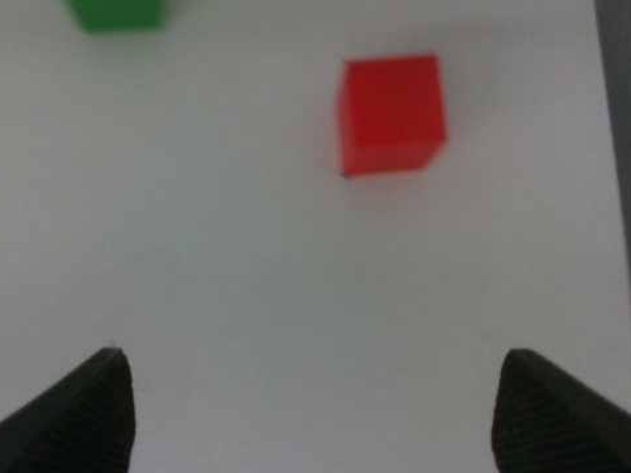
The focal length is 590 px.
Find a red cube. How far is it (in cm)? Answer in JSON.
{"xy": [389, 114], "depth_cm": 30.6}
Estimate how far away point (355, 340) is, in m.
0.340
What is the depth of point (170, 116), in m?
0.359
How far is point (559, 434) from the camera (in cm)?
9.4
